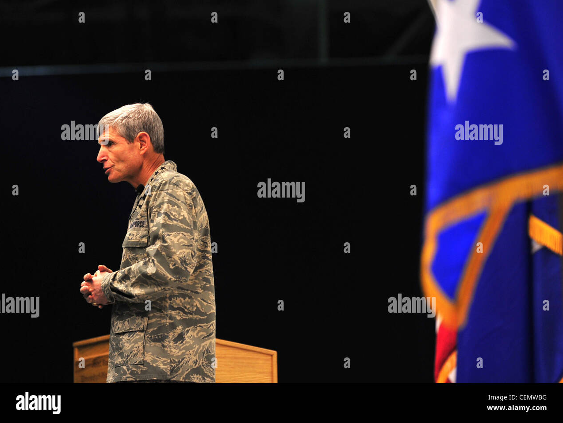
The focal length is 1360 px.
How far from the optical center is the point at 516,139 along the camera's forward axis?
4.49 m

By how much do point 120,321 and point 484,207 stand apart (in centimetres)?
126

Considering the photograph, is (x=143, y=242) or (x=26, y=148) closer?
(x=143, y=242)

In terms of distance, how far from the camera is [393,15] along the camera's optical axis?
26.4 feet

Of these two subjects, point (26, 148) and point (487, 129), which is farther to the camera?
point (26, 148)

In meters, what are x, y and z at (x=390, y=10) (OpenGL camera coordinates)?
(0.64, 1.19, -8.05)

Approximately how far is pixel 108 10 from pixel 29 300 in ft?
6.16

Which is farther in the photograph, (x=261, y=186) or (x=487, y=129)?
(x=261, y=186)

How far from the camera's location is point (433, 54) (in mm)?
4938

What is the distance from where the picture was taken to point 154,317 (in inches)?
165

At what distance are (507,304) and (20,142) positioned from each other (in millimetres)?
4799

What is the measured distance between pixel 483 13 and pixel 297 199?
150 inches

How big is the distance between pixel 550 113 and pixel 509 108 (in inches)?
6.1

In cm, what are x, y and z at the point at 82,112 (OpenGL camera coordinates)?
(-122, 61, -835)

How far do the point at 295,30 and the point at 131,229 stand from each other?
4.03m

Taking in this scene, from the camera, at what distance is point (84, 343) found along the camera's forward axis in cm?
608

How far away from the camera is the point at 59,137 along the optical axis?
8539 millimetres

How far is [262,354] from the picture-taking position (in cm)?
637

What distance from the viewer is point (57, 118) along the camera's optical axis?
8469 millimetres

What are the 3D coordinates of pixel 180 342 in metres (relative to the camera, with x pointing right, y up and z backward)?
(-0.32, -0.41, -4.23)

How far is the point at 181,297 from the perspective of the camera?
429 centimetres
